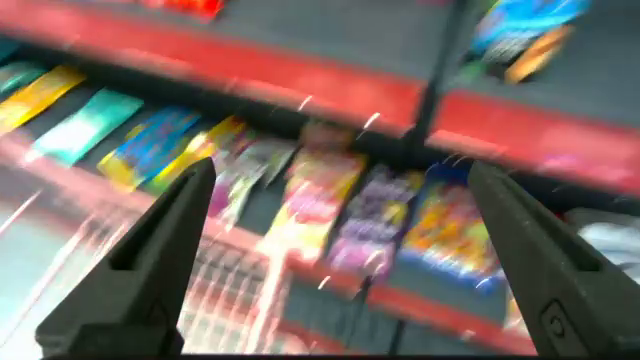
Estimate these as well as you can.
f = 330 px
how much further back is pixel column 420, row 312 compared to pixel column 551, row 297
about 484 mm

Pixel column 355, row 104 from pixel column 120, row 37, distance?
about 263 mm

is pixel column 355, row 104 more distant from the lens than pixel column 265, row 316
no

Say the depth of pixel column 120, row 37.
about 341 mm

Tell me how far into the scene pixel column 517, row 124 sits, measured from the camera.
about 239 mm

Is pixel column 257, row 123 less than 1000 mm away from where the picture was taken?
yes

